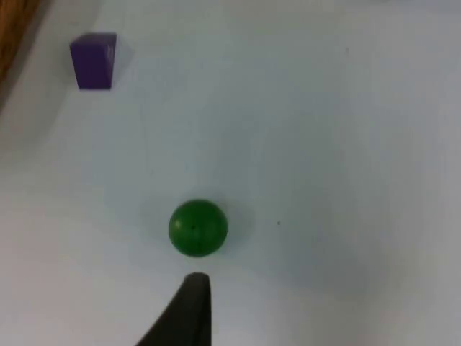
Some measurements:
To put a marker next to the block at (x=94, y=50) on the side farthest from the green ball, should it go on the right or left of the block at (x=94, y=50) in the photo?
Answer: Left
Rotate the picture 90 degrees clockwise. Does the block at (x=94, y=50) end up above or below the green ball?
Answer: Above
